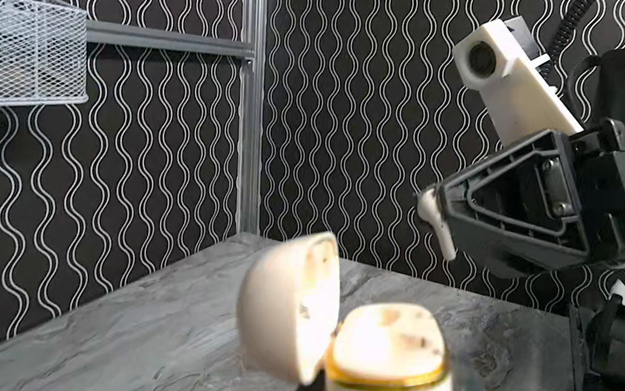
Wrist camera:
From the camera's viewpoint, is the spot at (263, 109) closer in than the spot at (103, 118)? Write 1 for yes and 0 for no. 0
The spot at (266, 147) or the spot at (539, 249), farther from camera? The spot at (266, 147).
